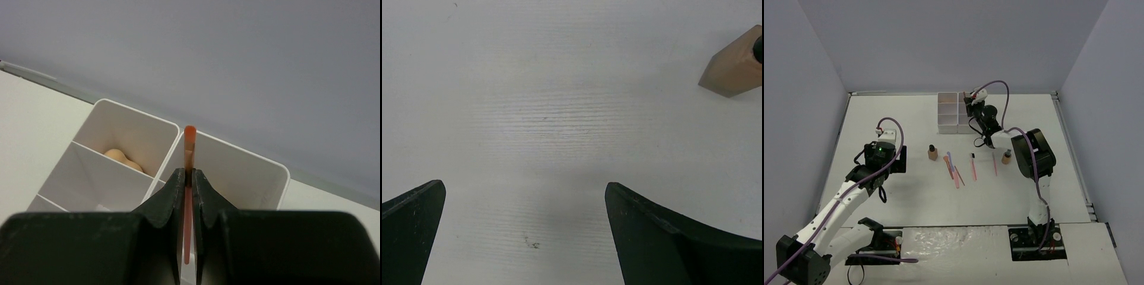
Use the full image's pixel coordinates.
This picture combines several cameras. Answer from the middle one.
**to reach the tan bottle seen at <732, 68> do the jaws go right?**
Yep

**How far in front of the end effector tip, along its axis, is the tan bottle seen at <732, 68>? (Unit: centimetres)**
Moving straight along its axis, the tool tip reaches the level of the tan bottle seen at <732, 68> after 10.1 centimetres.

